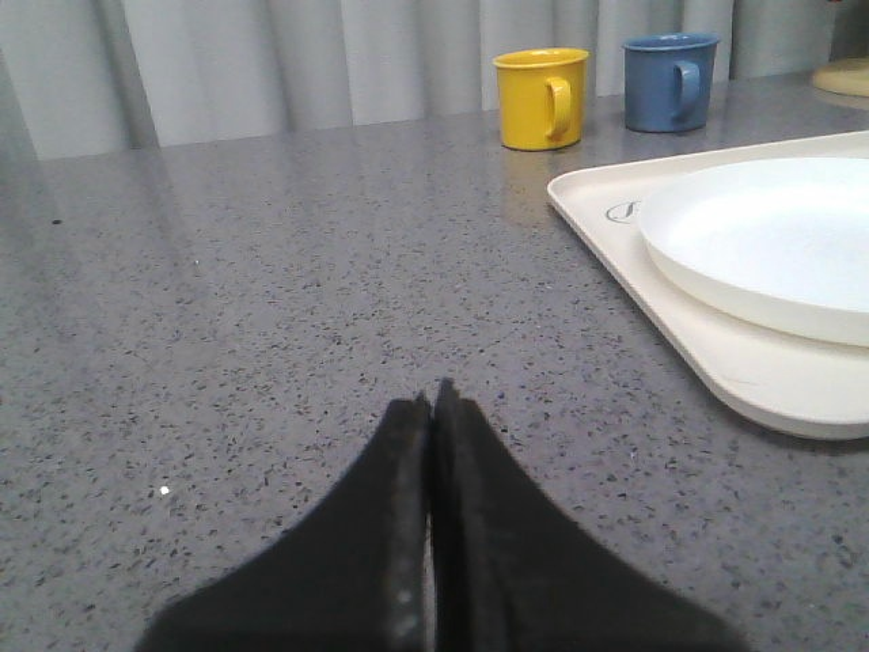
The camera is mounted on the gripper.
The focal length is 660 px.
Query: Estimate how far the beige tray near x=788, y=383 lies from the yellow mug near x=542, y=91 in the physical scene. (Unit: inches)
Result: ~13.5 in.
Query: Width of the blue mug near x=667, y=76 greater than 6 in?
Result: No.
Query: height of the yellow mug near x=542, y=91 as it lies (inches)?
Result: ~2.7 in.
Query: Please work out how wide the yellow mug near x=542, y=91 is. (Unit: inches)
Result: ~2.6 in.
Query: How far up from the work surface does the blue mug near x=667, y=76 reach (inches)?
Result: ~2.7 in.
